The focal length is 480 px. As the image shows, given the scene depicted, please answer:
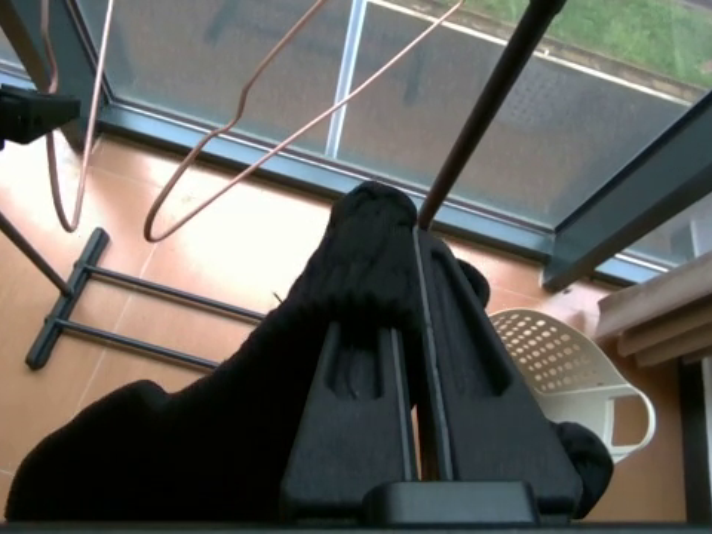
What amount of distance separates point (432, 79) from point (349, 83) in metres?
0.21

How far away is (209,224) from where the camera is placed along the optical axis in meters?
1.41

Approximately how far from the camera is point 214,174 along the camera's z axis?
4.846ft

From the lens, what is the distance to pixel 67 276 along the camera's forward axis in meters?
1.29

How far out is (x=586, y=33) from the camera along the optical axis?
37.13 inches

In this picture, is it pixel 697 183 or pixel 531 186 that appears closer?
pixel 697 183

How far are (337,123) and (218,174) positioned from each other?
412 mm

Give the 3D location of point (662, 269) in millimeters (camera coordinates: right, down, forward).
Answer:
(965, 7, 1489)

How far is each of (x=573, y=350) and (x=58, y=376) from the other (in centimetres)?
127.4

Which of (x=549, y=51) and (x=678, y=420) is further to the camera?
(x=678, y=420)

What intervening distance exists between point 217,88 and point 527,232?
1011 mm

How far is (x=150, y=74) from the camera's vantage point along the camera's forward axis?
4.385ft

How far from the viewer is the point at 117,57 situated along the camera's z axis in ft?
4.28

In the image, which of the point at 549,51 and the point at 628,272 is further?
the point at 628,272

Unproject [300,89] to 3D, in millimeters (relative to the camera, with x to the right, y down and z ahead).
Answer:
(-144, -462, 1253)

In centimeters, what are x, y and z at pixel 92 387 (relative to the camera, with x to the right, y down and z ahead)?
(-65.4, 30.1, 119.5)

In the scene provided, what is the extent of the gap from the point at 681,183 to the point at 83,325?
145.9 cm

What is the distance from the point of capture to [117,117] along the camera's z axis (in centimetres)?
144.0

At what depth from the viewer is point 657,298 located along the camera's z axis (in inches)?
48.23

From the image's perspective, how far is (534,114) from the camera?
115.0 cm

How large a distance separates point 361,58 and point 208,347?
824mm
